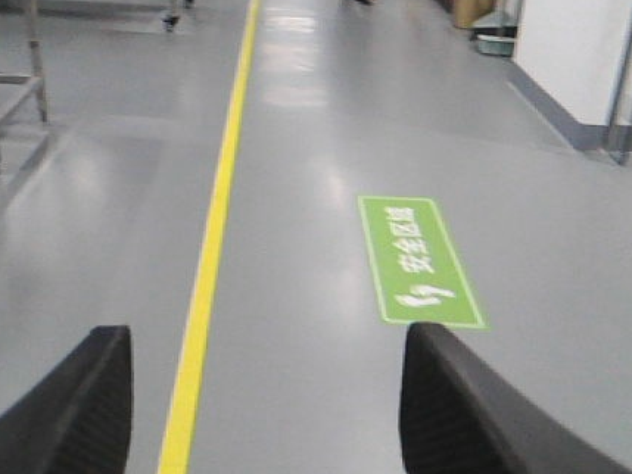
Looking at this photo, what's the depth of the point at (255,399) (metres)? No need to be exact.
1.66 m

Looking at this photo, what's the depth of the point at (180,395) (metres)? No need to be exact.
1.65 m

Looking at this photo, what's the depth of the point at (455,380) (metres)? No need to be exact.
0.10 m

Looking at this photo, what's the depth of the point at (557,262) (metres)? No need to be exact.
2.32 m

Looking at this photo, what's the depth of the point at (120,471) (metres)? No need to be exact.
0.11 m

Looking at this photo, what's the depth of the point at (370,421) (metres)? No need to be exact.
1.64 m

